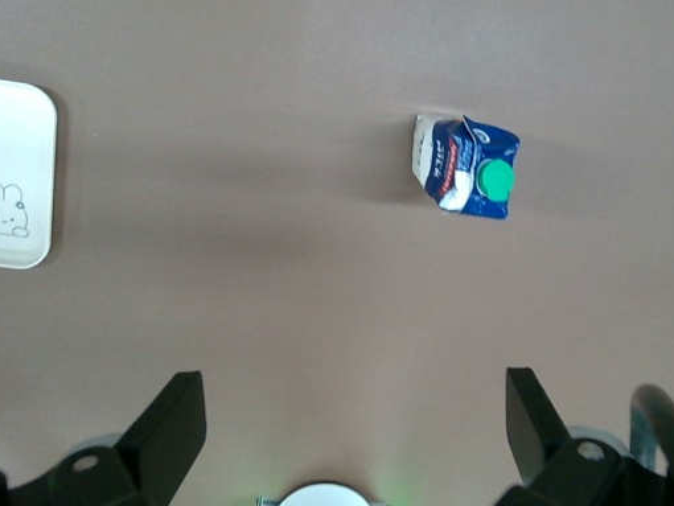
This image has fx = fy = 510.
<question>Check which of the green cap and the white tray is farther from the camera.</question>
<answer>the white tray</answer>
<question>Looking at the picture, what's the actual width of the green cap?</question>
<answer>about 32 millimeters</answer>
<question>What is the distance between the white tray at pixel (8, 116) and the green cap at pixel (496, 176), measured point to point?</question>
<answer>about 545 millimeters</answer>
